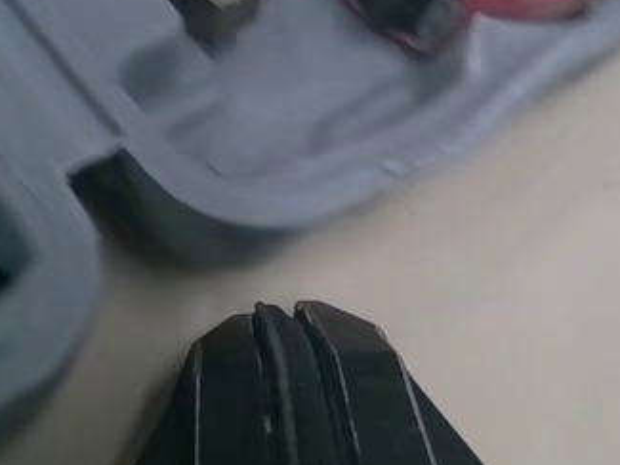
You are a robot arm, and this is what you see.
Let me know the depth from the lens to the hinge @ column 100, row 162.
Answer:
I'd say 86 millimetres.
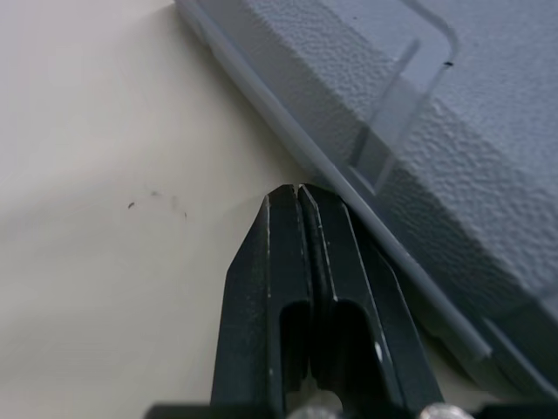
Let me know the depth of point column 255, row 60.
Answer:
I'd say 92 millimetres.
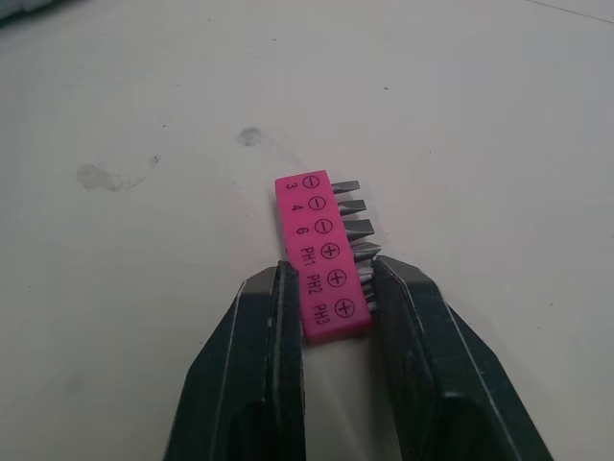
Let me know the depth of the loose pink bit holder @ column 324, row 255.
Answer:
I'd say 96 millimetres.
